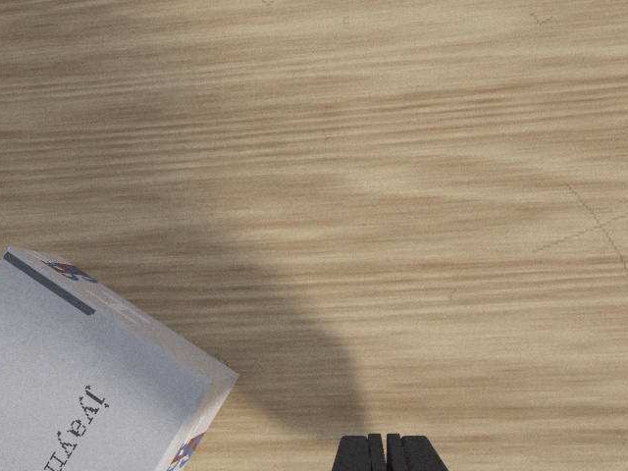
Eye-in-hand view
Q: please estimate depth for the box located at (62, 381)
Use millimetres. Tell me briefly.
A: Looking through the camera, the box located at (62, 381) is about 123 mm away.
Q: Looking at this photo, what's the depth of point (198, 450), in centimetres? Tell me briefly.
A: The range from the camera to point (198, 450) is 13.7 cm.
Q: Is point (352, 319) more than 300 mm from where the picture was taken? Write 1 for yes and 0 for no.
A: 0
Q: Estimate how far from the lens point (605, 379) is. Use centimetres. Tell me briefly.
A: From where the picture was taken, point (605, 379) is about 12.6 cm away.
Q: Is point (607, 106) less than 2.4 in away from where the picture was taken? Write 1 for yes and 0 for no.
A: 0
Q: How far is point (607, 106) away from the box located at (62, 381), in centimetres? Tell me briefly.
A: The segment joining point (607, 106) and the box located at (62, 381) has a length of 12.4 cm.
